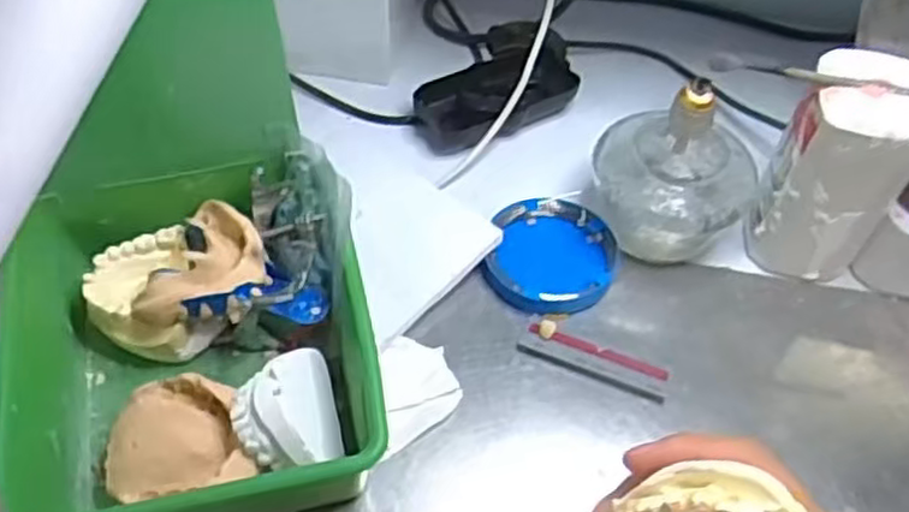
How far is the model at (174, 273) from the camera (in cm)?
44.1
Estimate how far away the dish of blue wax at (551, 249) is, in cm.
49.5
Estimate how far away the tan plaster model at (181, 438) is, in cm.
40.7
